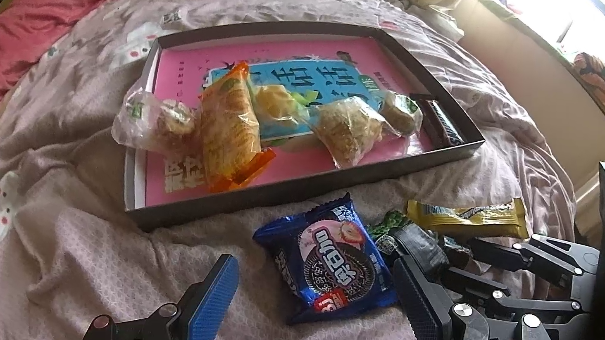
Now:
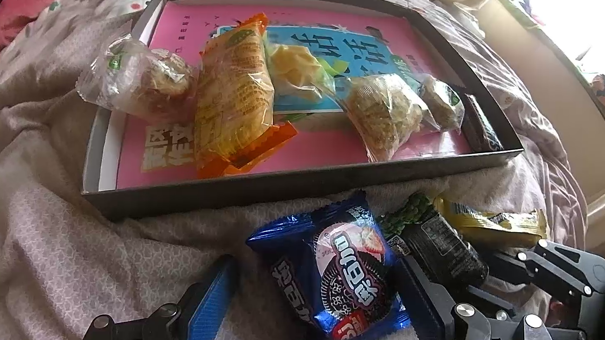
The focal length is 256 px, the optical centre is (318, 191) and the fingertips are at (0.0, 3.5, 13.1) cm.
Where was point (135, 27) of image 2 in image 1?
[141, 77]
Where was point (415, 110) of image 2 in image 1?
[372, 123]
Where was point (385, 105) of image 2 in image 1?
[346, 124]
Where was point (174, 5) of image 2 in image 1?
[168, 52]
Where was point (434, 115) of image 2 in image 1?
[393, 124]
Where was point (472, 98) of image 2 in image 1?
[433, 103]
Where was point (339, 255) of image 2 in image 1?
[319, 245]
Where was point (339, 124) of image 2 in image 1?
[313, 143]
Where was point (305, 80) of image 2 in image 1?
[283, 112]
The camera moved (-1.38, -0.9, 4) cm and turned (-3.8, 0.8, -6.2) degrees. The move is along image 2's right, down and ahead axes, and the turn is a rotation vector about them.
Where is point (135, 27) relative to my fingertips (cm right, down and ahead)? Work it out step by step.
Same point in image 1: (141, 77)
Lens distortion: too large to triangulate
Depth ≈ 11.9 cm
Right of the camera ≈ -13.2 cm
Down from the camera ≈ -11.8 cm
From the fingertips = (right, down, depth) − fingertips = (-13.2, -11.8, 11.9) − (0.0, 3.5, 13.1) = (-13.2, -15.3, -1.2) cm
Between the fingers? no
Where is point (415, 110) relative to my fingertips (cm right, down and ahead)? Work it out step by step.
Same point in image 1: (372, 123)
Lens distortion: too large to triangulate
Depth ≈ 14.6 cm
Right of the camera ≈ 6.0 cm
Down from the camera ≈ -5.1 cm
From the fingertips = (right, down, depth) − fingertips = (6.0, -5.1, 14.6) − (0.0, 3.5, 13.1) = (6.0, -8.6, 1.5) cm
Between the fingers? no
